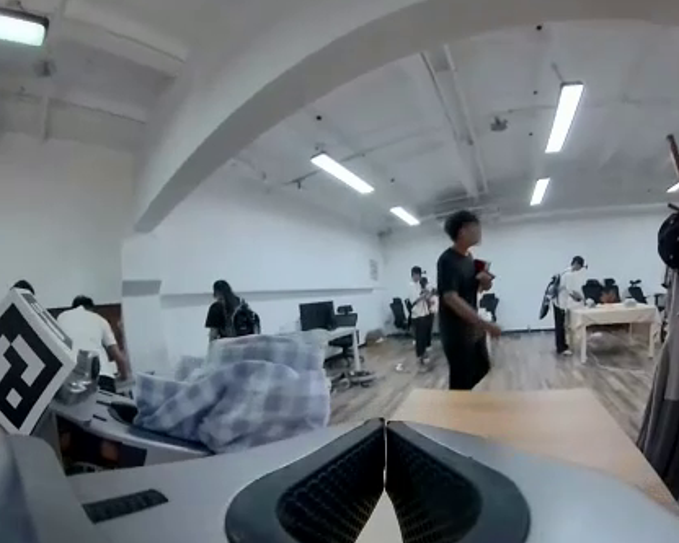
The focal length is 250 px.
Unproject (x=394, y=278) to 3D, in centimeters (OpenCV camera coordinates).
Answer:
(143.3, 16.2, 637.9)

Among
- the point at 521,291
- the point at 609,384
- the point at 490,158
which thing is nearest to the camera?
the point at 609,384

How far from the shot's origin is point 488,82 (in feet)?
7.278

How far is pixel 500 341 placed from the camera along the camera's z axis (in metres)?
4.172

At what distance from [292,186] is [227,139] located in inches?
111.84

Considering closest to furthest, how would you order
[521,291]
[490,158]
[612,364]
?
[612,364] < [490,158] < [521,291]

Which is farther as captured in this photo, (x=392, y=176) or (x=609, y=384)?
(x=392, y=176)

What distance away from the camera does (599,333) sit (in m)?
3.171

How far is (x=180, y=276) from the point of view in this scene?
2710 millimetres

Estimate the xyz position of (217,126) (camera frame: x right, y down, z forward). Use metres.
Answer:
(-0.616, -0.718, 1.123)

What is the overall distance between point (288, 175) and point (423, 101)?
2.234 meters

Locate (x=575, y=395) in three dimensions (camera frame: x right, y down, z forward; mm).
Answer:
(914, 477, 617)

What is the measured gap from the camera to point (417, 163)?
3860 millimetres

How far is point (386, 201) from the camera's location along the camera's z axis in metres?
5.092

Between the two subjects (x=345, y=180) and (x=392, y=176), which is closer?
(x=345, y=180)

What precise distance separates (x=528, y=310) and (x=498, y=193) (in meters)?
2.799

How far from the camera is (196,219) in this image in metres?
2.935

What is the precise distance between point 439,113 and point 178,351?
13.684 feet

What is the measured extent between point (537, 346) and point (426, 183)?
378.2cm

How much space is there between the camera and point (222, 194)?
127.45 inches

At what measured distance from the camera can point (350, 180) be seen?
3184mm

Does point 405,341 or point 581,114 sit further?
point 405,341

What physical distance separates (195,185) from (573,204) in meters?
6.453
